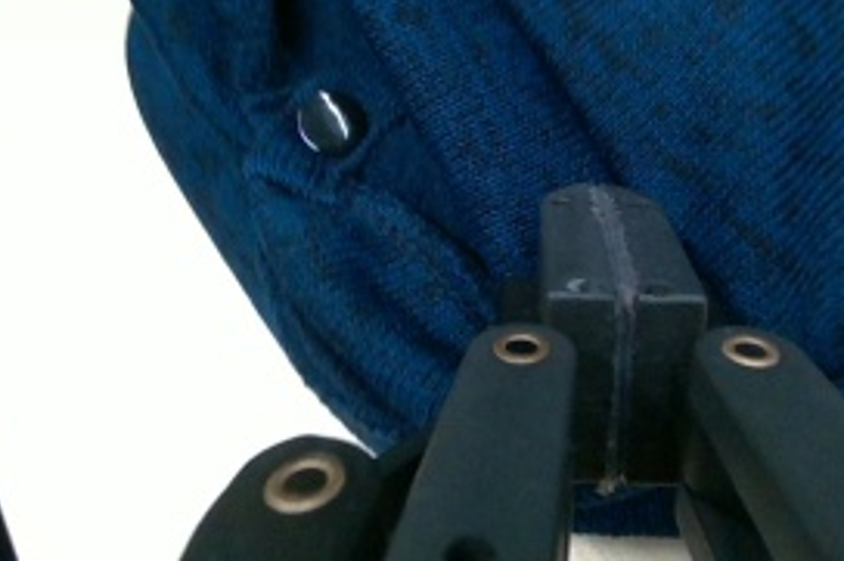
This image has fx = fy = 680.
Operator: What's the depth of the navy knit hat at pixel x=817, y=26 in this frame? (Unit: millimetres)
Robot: 99 millimetres
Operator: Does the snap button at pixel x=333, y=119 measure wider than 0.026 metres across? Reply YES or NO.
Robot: NO
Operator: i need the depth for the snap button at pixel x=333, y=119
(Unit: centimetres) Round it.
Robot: 14 centimetres
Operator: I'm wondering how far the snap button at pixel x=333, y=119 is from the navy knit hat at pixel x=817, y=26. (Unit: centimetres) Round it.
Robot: 10 centimetres
